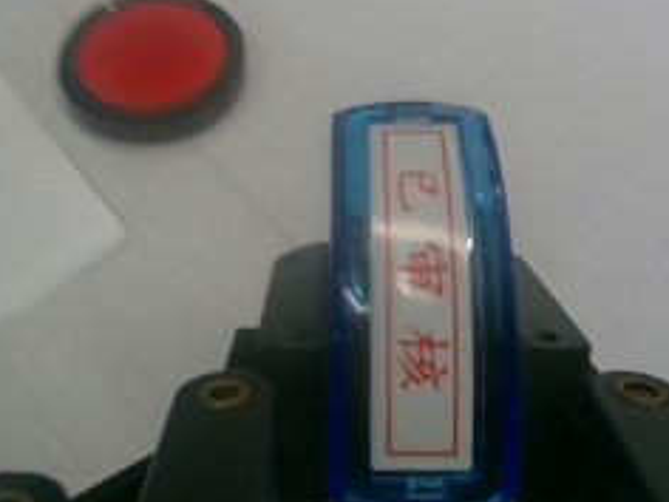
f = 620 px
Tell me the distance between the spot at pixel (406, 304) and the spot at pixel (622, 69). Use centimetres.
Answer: 21.6
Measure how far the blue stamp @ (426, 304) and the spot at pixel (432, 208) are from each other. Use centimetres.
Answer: 1.3
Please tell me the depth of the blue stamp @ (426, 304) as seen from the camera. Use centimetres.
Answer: 7.8
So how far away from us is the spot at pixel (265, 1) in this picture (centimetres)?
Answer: 26.3
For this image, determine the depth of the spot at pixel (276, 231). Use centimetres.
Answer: 21.0
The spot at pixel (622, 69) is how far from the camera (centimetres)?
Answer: 24.8
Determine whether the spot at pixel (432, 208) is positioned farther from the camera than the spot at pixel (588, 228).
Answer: nope
